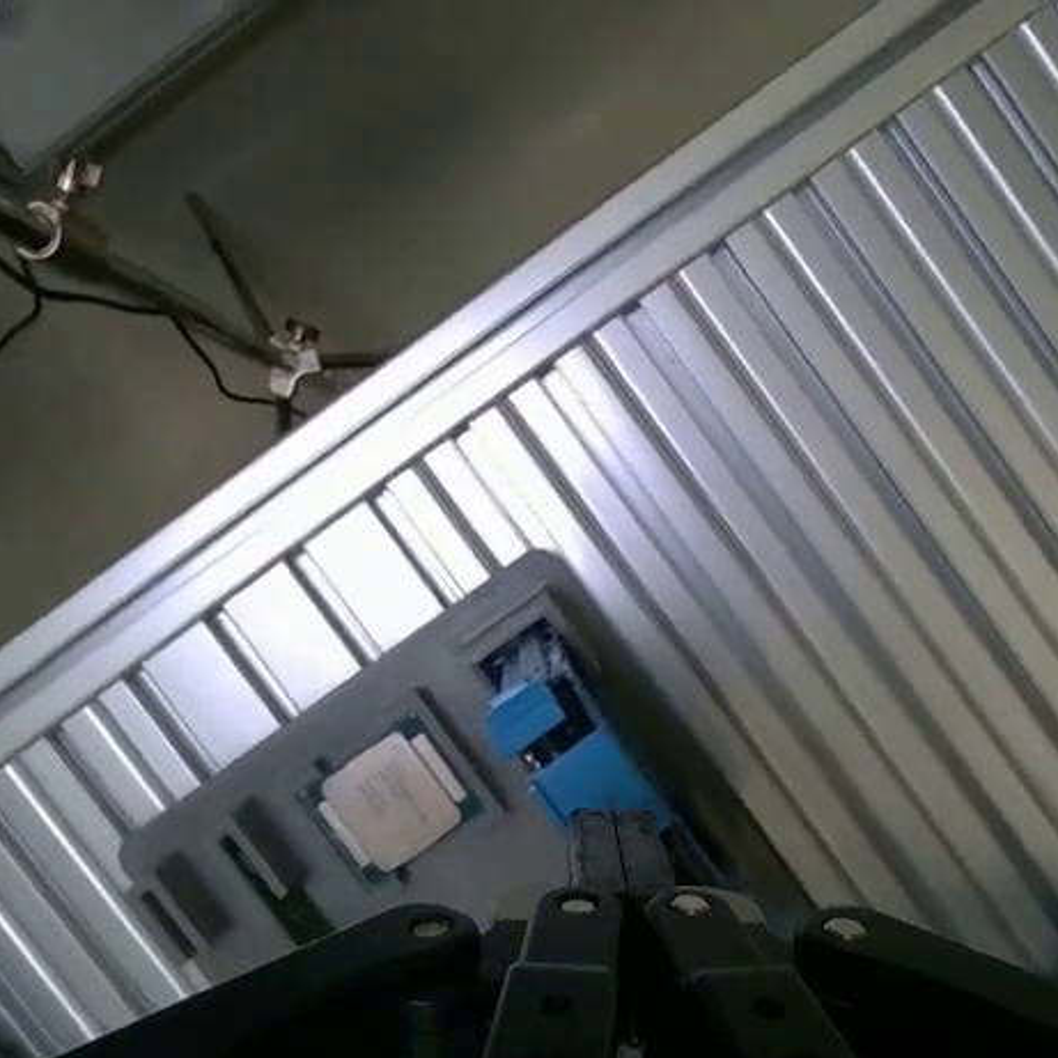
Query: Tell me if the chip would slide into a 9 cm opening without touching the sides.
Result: yes
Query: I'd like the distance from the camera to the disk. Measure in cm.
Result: The estimated depth of the disk from the camera is 18.3 cm.
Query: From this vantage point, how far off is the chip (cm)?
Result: The camera sees the chip at a depth of 33.2 cm.
